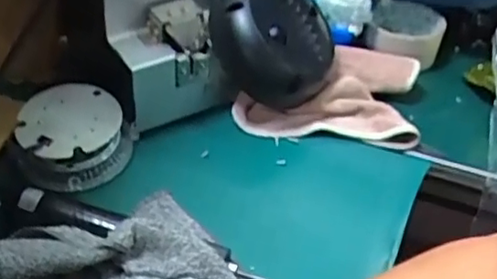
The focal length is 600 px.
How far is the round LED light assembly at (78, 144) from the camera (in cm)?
56.7
